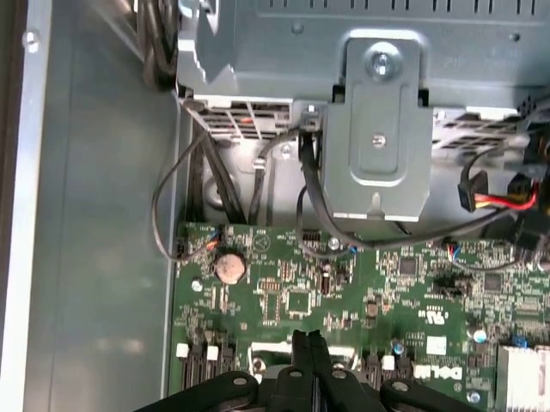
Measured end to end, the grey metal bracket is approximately 83 millimeters.
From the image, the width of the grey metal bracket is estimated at 50 millimeters.
